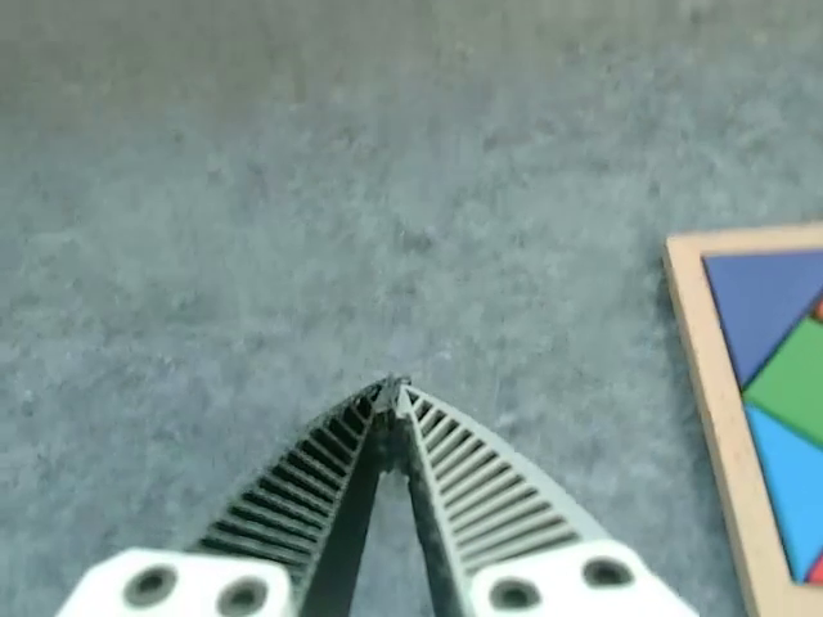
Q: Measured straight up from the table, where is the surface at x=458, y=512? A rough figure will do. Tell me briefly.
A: Its height is 0.09 m.
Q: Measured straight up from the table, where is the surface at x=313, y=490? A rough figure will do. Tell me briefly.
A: Its height is 0.09 m.
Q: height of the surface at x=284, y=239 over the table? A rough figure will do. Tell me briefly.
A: It's 0.00 m up.
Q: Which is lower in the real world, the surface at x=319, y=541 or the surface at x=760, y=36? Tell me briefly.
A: It's the surface at x=760, y=36.
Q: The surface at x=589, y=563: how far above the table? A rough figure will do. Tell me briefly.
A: It's 0.10 m up.
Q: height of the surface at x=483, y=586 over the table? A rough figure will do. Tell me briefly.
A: Its height is 0.10 m.
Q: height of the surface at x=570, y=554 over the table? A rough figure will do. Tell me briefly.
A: Its height is 0.10 m.
